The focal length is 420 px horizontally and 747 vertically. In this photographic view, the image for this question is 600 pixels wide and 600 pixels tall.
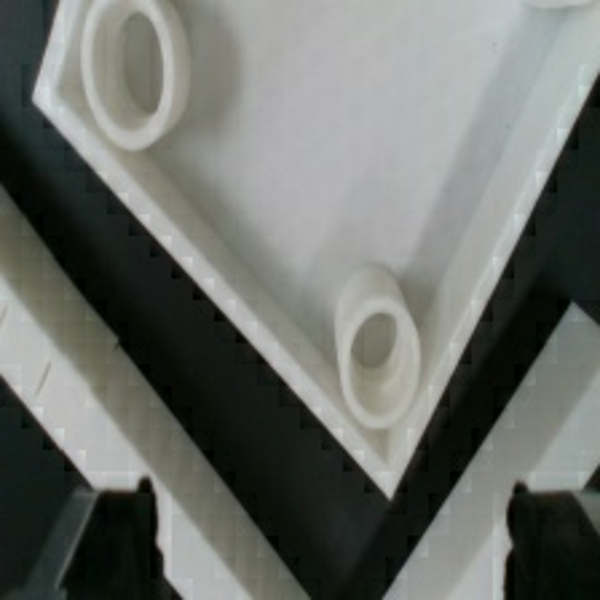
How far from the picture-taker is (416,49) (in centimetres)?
17.5

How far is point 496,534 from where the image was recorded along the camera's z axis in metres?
0.188

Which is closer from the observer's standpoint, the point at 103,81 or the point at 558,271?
the point at 103,81

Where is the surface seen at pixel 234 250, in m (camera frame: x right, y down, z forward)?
(-0.031, -0.011, 0.187)

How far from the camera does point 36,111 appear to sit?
0.177m

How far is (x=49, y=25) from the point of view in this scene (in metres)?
0.171

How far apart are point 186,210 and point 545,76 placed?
0.149m

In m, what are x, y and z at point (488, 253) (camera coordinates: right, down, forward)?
(0.071, -0.009, 0.164)

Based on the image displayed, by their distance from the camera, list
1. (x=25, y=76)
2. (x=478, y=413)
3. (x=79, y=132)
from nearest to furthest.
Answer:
1. (x=79, y=132)
2. (x=25, y=76)
3. (x=478, y=413)

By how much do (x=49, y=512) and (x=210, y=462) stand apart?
0.082 metres

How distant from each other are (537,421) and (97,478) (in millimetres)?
189

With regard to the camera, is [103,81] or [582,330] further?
[582,330]

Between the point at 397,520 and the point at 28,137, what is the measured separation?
196 millimetres

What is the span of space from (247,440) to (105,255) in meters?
0.080

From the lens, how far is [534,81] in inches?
6.94

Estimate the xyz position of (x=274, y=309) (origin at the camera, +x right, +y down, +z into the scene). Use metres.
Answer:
(-0.013, 0.004, 0.185)

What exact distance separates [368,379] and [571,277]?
9.7 centimetres

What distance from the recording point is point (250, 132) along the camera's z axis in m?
0.179

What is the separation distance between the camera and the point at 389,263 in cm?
19.0

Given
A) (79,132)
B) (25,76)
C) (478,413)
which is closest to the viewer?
(79,132)

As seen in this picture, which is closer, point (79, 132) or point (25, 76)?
point (79, 132)

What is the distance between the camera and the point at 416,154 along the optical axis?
18.2 centimetres

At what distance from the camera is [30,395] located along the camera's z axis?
0.175m
